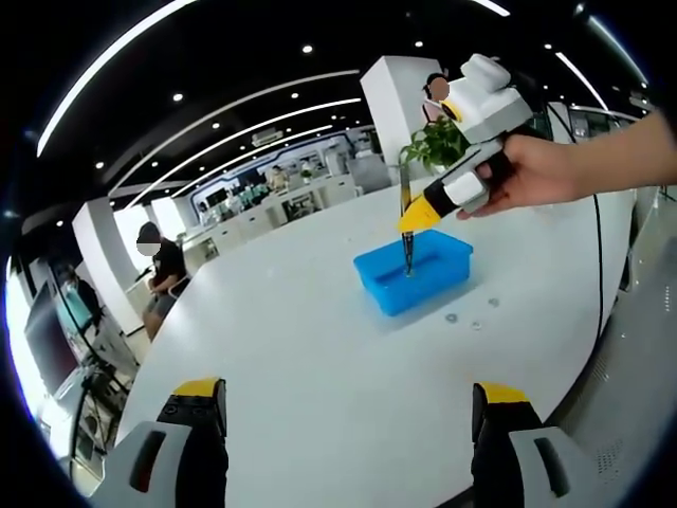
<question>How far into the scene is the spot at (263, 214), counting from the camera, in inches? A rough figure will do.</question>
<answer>92 in</answer>
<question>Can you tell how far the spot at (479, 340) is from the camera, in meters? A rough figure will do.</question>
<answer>0.23 m</answer>
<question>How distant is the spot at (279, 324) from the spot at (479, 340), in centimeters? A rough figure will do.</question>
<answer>32 cm</answer>
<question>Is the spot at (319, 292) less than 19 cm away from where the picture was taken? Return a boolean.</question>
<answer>false</answer>
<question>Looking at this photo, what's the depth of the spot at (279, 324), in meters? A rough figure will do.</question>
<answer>0.37 m</answer>
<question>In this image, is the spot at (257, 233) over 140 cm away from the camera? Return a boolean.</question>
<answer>true</answer>
